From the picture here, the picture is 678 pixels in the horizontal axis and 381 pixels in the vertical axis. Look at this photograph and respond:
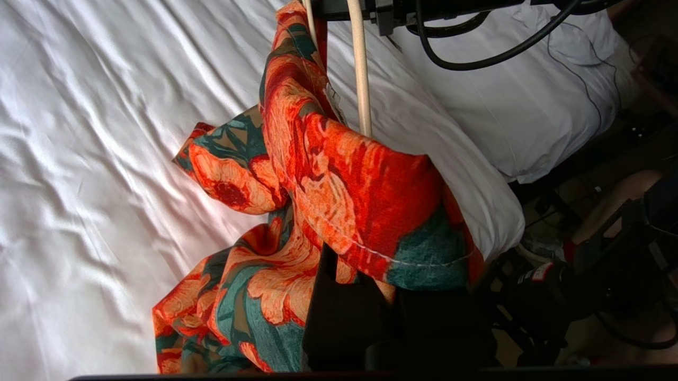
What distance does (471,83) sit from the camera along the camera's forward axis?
111.2cm

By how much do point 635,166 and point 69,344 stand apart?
1.47 m

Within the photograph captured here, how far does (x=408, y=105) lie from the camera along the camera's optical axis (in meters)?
0.67

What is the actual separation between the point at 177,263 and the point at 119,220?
80 millimetres

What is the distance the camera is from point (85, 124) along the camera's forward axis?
40.9 centimetres

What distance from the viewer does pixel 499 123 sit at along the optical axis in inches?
43.26

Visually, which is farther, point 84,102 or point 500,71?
point 500,71

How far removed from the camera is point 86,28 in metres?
0.47

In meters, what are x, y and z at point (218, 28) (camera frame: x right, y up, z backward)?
(-0.200, 0.276, -0.564)

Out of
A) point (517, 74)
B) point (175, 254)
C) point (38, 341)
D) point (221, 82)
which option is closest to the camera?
point (38, 341)

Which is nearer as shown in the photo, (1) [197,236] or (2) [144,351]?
(2) [144,351]

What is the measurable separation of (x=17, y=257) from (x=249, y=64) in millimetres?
390

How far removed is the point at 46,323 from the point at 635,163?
1.49 meters

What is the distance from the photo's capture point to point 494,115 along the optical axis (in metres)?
1.10

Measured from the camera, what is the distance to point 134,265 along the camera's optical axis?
358 mm

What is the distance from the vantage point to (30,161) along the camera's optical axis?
0.37 metres

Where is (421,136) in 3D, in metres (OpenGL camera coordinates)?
(0.152, 0.108, -0.635)

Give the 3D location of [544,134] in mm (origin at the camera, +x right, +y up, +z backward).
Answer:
(623, 183, -1037)

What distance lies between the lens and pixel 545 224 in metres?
1.53

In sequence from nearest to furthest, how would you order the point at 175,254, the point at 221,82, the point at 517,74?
the point at 175,254 < the point at 221,82 < the point at 517,74

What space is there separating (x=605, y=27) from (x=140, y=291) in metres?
1.56

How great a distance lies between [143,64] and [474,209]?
1.865 ft

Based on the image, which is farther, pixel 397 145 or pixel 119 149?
pixel 397 145
